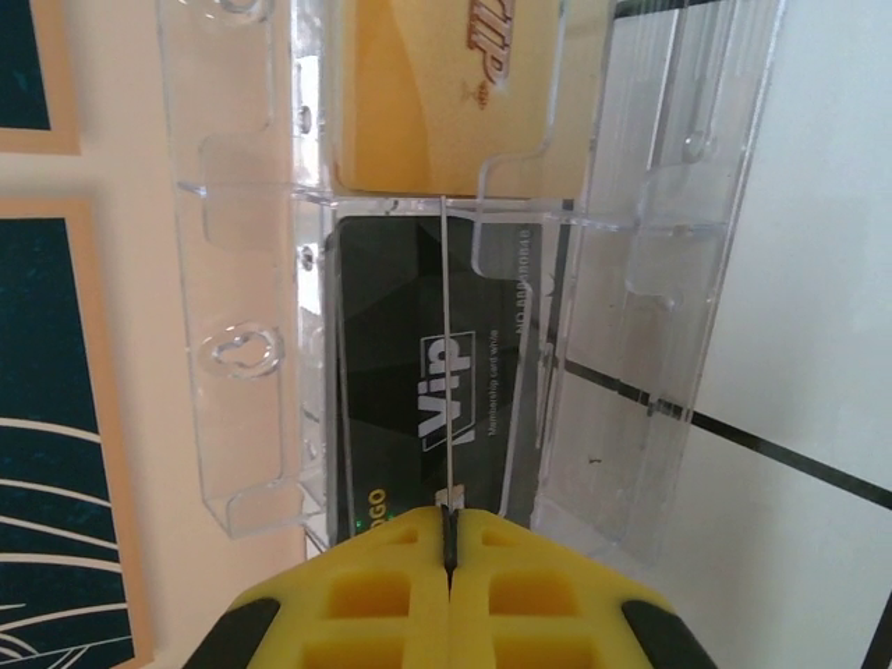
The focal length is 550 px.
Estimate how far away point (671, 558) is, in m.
0.15
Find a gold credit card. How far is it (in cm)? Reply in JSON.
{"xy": [450, 101], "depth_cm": 11.3}
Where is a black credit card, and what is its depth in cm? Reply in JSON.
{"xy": [392, 379], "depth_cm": 13.0}
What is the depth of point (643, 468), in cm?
15.6
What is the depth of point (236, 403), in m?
0.36
